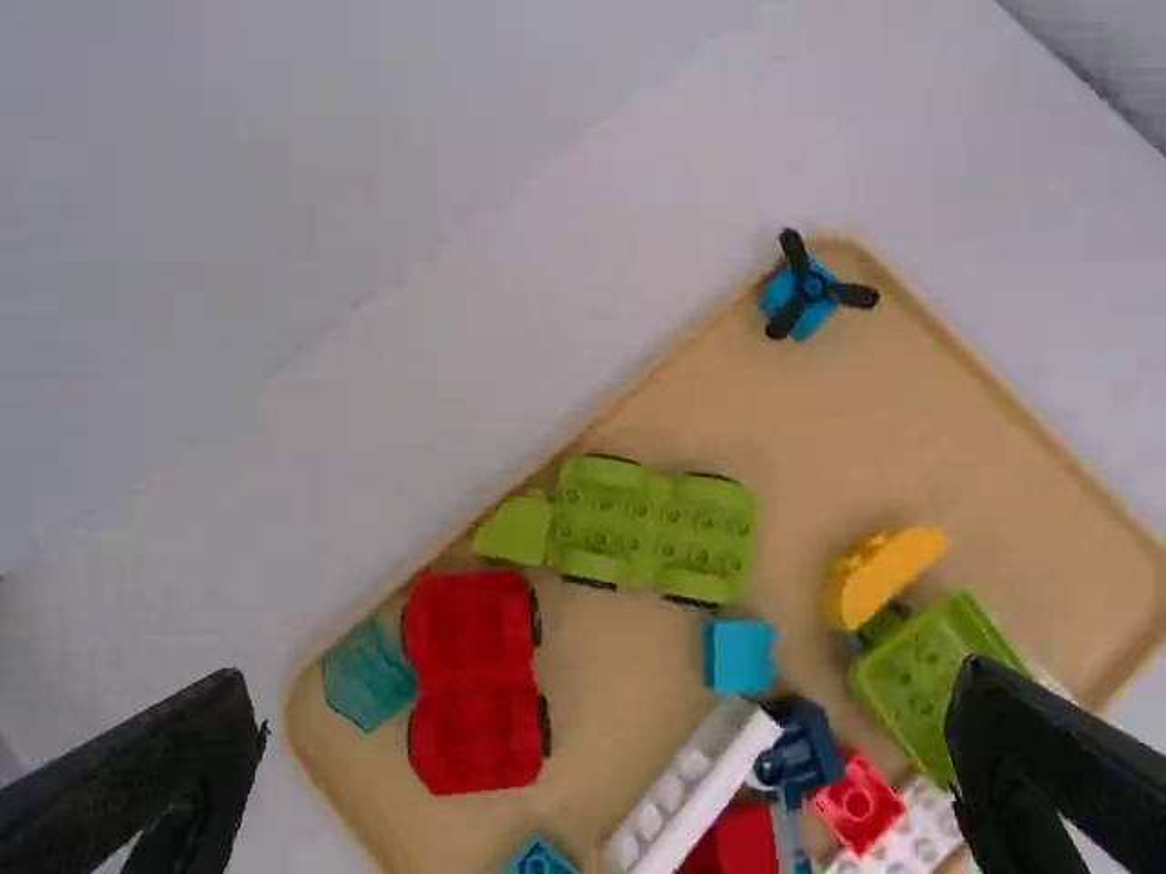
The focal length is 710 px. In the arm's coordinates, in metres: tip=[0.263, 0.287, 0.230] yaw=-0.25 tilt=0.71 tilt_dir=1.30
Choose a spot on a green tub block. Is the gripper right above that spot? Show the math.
Green tub block: pixel (933, 670)
Spot straight below the gripper: (596, 651)
Error right in the image ≈ 0.153 m
Error up in the image ≈ -0.009 m
Image right, in the arm's axes = (cos(yaw), sin(yaw)) = (cos(-0.25), sin(-0.25)) = (0.969, -0.247)
Image up, in the arm's axes = (-sin(yaw), cos(yaw)) = (0.247, 0.969)
Move = error right * image right + error up * image up = 0.153 * (0.969, -0.247) + (-0.009) * (0.247, 0.969) = (0.146, -0.047) m
Target = tip + move = (0.263, 0.287) + (0.146, -0.047) = (0.409, 0.240) m
Distance to move = sqrt(0.146^2 + (-0.047)^2) = 0.153 m
Lined up (within 0.02 m)? 0.153 >= 0.02, so no
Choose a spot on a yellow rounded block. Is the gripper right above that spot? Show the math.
Yellow rounded block: pixel (884, 574)
Spot straight below the gripper: (596, 651)
Error right in the image ≈ 0.132 m
Error up in the image ≈ 0.034 m
Image right, in the arm's axes = (cos(yaw), sin(yaw)) = (cos(-0.25), sin(-0.25)) = (0.969, -0.247)
Image up, in the arm's axes = (-sin(yaw), cos(yaw)) = (0.247, 0.969)
Move = error right * image right + error up * image up = 0.132 * (0.969, -0.247) + 0.034 * (0.247, 0.969) = (0.136, 0.000) m
Target = tip + move = (0.263, 0.287) + (0.136, 0.000) = (0.399, 0.287) m
Distance to move = sqrt(0.136^2 + 0.000^2) = 0.136 m
Lined up (within 0.02 m)? 0.136 >= 0.02, so no
